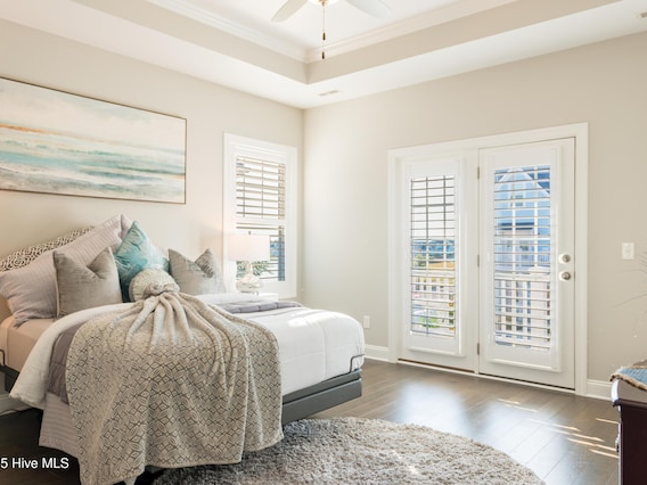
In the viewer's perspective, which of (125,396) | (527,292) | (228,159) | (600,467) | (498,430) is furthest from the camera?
(228,159)

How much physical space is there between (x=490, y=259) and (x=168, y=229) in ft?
9.49

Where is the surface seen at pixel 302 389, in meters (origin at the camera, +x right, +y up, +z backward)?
(-0.12, -0.85, -2.94)

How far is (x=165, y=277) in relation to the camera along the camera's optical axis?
11.5 ft

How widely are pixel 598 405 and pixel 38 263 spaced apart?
163 inches

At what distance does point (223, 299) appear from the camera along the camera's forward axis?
345cm

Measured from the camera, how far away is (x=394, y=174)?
17.0 feet

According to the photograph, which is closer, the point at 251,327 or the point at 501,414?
the point at 251,327

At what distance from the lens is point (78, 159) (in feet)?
13.0

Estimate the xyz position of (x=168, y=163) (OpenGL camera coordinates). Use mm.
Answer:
(-1378, 702, -4554)

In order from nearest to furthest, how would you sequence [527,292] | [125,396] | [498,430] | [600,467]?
[125,396], [600,467], [498,430], [527,292]

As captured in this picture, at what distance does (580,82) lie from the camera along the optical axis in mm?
4054

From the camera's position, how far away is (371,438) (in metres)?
3.09

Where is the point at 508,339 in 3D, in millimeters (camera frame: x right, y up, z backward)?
(1613, -848, -4424)

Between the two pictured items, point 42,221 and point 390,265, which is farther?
point 390,265

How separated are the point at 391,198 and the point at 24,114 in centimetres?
324

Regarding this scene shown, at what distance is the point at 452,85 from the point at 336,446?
11.2ft

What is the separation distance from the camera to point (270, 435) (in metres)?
2.61

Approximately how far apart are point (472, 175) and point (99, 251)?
3.20 metres

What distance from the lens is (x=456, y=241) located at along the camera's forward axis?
4.77m

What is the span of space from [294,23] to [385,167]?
1.70m

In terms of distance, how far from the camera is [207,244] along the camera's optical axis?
4928 mm

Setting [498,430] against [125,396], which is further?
[498,430]
